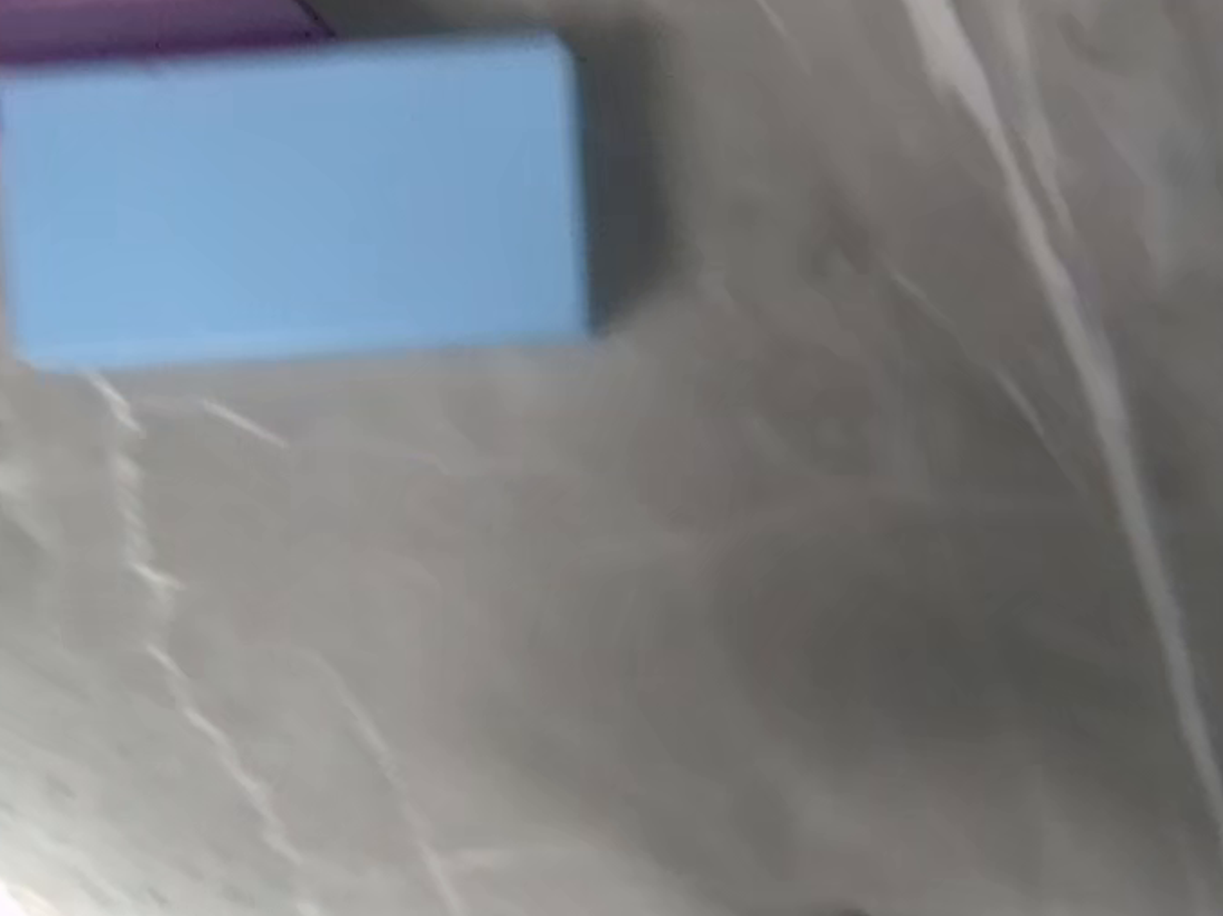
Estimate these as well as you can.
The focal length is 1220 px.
The physical length of the blue block @ [282, 203] comes to roughly 6.2 cm.
The z-distance from the camera to the blue block @ [282, 203] is 12.9 cm.
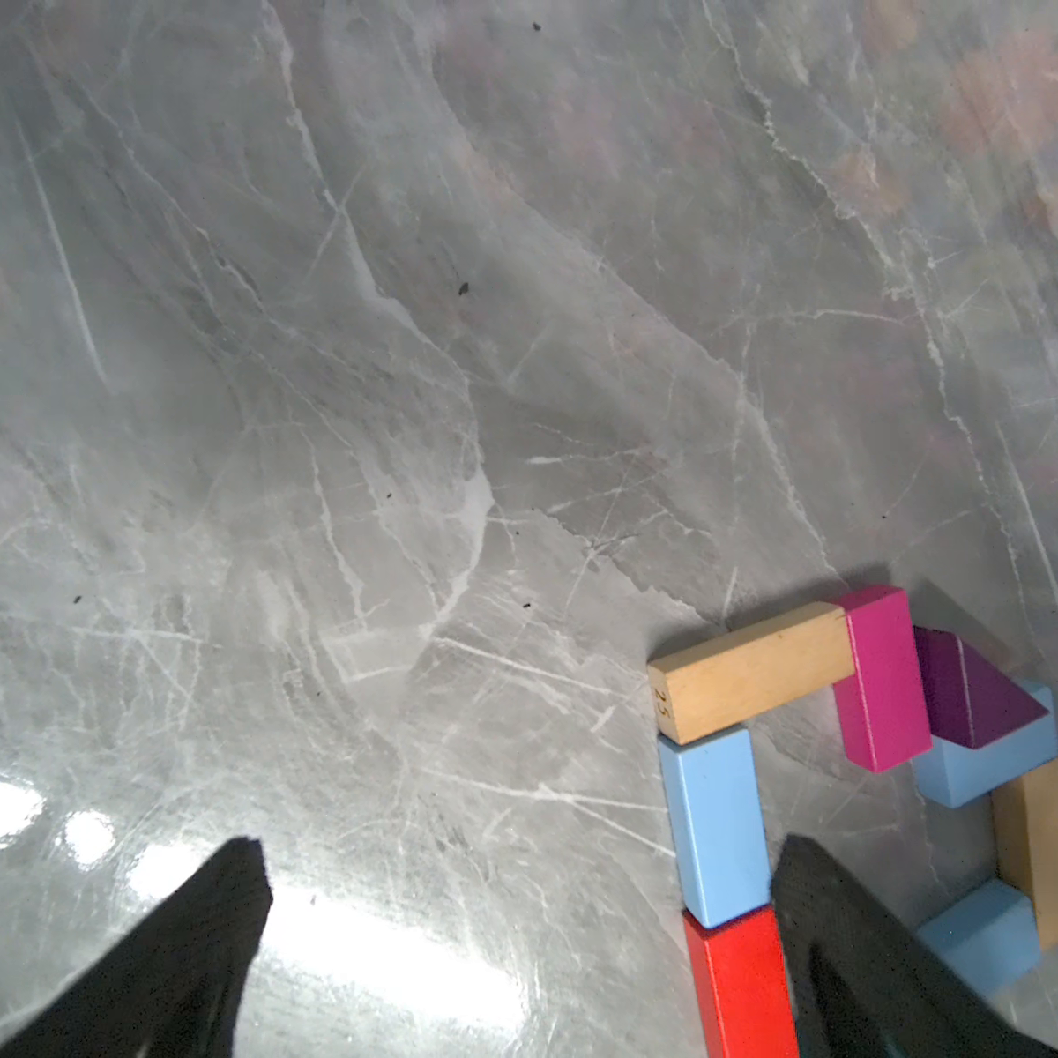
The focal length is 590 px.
The physical length of the light blue block @ [709, 773] comes to roughly 6.1 cm.
The z-distance from the camera to the blue brick @ [985, 938] is 24.1 cm.
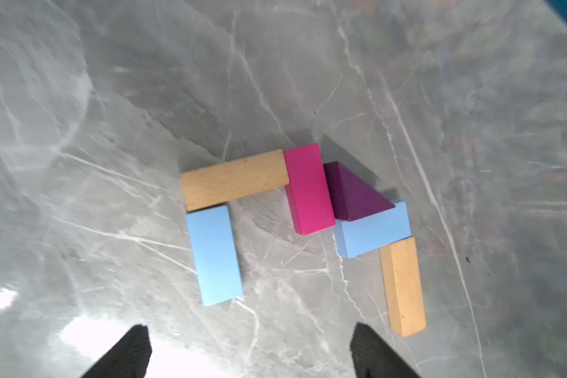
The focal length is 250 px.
The z-distance from the camera to the light blue block @ [207, 222] is 17.3 cm.
